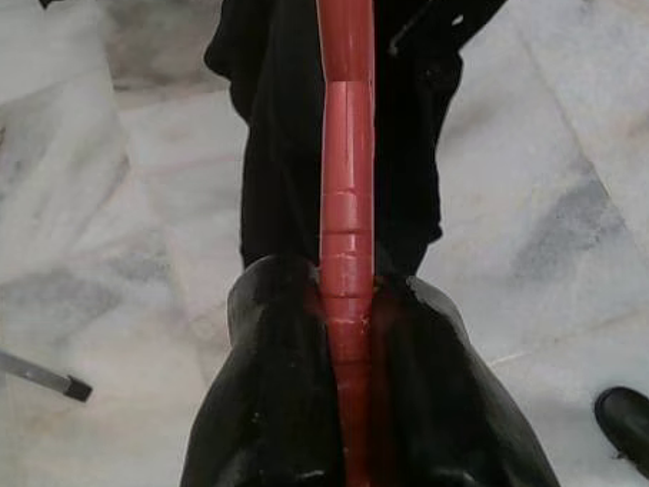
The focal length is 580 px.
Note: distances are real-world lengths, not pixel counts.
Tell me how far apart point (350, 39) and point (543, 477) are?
0.06 m

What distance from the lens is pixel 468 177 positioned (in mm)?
821

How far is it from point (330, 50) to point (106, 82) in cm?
92.4

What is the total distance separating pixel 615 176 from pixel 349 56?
0.83 meters

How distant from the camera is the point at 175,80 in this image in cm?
90.1

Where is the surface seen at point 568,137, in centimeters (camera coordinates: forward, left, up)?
(83.5, -34.3, 15.0)

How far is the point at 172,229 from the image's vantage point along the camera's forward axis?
2.692 ft

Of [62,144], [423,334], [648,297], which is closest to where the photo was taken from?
[423,334]

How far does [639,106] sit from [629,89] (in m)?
0.03

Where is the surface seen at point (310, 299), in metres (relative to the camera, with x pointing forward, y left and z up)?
(0.083, 0.002, -0.008)

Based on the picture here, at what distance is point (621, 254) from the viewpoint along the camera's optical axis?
0.77 meters

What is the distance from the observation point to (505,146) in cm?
83.5

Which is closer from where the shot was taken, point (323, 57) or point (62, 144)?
point (323, 57)

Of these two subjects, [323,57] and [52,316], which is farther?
[52,316]

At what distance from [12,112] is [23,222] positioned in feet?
0.66

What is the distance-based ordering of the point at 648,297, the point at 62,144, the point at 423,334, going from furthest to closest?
the point at 62,144 > the point at 648,297 > the point at 423,334

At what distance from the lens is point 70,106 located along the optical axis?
89.7cm

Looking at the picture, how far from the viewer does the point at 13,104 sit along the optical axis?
2.968ft

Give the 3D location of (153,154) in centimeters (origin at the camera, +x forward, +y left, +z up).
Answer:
(86.1, 26.2, 13.5)

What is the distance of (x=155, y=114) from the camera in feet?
2.90

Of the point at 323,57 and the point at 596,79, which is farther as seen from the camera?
the point at 596,79

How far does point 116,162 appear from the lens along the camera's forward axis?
2.824ft

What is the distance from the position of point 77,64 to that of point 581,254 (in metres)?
0.82
